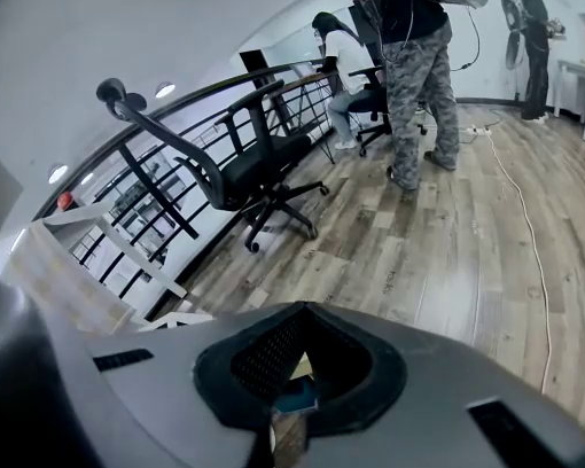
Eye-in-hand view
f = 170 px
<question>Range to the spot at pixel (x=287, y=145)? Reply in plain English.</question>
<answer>Measured from the camera, the spot at pixel (x=287, y=145) is 0.735 m away.</answer>
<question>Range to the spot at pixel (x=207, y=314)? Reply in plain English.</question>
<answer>Measured from the camera, the spot at pixel (x=207, y=314) is 0.872 m away.</answer>
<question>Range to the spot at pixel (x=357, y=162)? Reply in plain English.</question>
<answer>Measured from the camera, the spot at pixel (x=357, y=162) is 1.285 m away.</answer>
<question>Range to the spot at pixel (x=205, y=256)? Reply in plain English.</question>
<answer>Measured from the camera, the spot at pixel (x=205, y=256) is 1.261 m away.</answer>
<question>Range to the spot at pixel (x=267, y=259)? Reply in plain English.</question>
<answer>Measured from the camera, the spot at pixel (x=267, y=259) is 0.965 m away.</answer>
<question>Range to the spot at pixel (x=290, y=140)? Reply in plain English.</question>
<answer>Measured from the camera, the spot at pixel (x=290, y=140) is 0.761 m away.</answer>
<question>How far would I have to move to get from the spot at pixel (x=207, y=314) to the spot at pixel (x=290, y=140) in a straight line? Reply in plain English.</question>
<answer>Measured point to point, the spot at pixel (x=207, y=314) and the spot at pixel (x=290, y=140) are 1.009 m apart.</answer>
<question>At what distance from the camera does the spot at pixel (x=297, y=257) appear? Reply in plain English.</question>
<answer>Seen from the camera, the spot at pixel (x=297, y=257) lies at a depth of 0.884 m.</answer>
